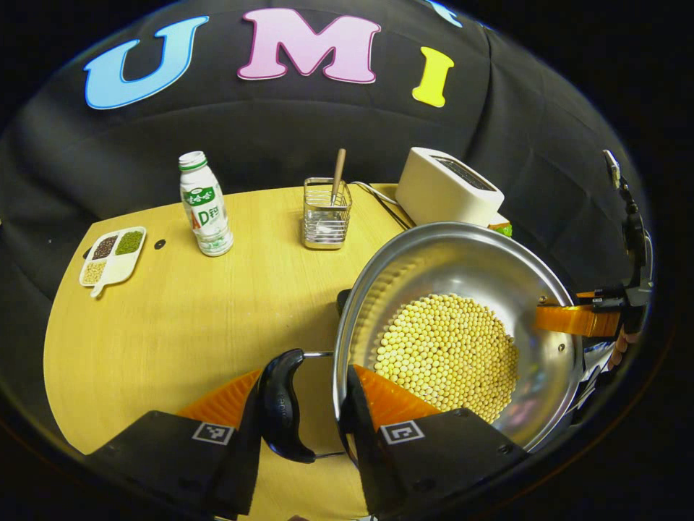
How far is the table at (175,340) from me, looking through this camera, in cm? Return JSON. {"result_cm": 24.0}
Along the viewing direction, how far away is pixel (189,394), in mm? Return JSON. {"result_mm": 193}
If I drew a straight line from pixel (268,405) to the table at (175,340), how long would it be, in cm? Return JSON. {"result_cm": 25.7}
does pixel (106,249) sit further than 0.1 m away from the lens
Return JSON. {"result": true}
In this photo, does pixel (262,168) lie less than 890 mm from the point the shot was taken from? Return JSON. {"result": true}
